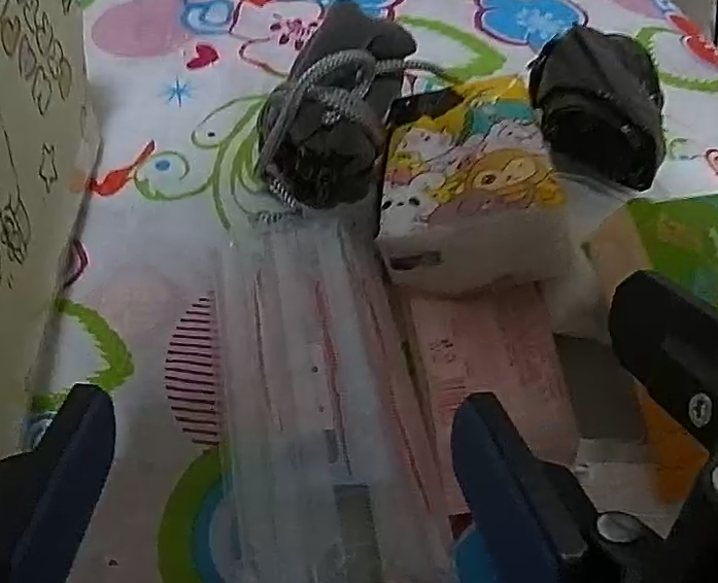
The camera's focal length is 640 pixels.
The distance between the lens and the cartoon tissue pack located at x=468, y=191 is 16.3 cm.
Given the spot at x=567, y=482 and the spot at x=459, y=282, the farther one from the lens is the spot at x=459, y=282.
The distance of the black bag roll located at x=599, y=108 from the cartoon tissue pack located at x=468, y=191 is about 5.3 cm.
